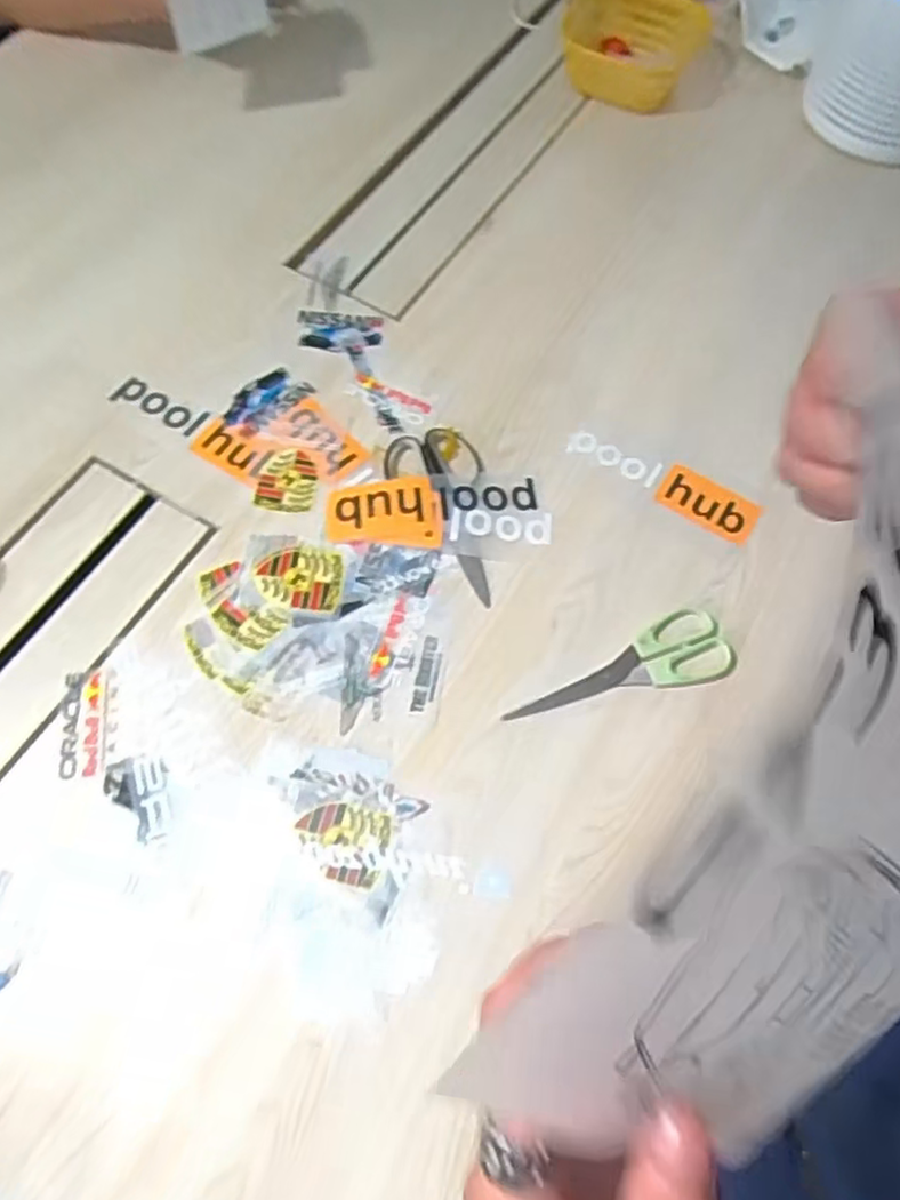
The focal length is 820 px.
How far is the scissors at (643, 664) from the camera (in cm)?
70.3
